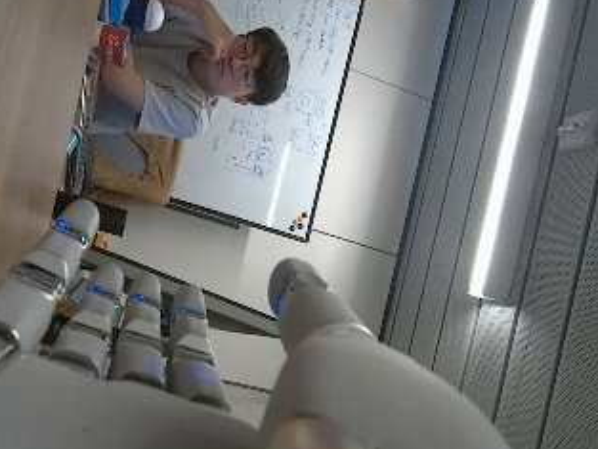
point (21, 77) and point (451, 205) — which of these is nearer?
point (21, 77)

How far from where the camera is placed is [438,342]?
212.0cm

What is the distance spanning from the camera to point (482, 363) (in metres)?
1.871

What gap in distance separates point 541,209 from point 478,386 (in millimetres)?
697

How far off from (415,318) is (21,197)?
2198 millimetres

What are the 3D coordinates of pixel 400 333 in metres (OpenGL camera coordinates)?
(0.534, -0.558, -2.380)

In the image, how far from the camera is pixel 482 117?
2.287 meters

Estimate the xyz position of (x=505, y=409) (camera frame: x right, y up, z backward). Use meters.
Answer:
(0.776, -0.667, -1.714)

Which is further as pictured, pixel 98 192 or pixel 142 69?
pixel 98 192

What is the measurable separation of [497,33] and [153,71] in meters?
1.762

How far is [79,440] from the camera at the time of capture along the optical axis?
55 mm

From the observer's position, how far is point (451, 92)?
2.551 metres

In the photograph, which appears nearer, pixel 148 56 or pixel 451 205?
pixel 148 56

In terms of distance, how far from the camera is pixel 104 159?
1.568m

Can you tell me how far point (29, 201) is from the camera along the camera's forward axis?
360mm

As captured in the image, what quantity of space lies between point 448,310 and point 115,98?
1.697 m

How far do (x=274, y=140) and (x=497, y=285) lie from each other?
1135 millimetres

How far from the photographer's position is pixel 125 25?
3.418ft

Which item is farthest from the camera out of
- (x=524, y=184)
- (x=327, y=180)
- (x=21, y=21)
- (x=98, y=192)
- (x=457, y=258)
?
(x=327, y=180)

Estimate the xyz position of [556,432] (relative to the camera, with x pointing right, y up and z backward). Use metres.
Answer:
(0.850, -0.655, -1.520)

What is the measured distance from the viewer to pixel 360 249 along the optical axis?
2.509m

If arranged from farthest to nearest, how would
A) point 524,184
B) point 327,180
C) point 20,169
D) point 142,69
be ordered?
point 327,180 → point 524,184 → point 142,69 → point 20,169

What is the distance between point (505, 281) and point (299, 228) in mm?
901
